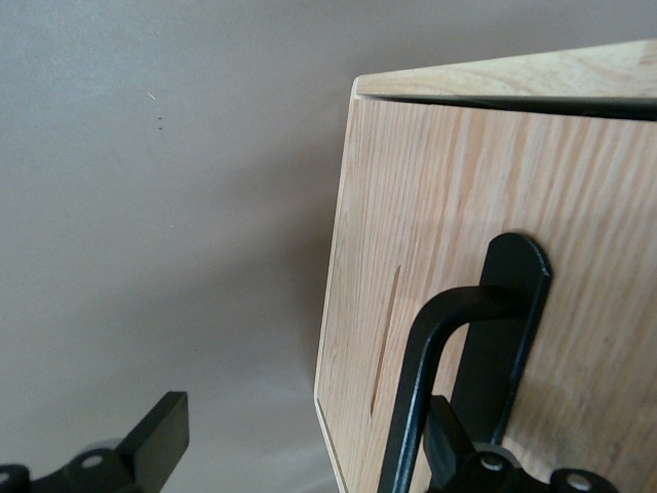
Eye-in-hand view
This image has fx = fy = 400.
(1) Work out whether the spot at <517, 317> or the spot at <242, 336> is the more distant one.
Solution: the spot at <242, 336>
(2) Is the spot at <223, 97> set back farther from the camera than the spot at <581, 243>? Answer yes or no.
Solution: yes
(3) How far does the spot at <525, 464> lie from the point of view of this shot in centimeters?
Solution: 13.0 centimetres
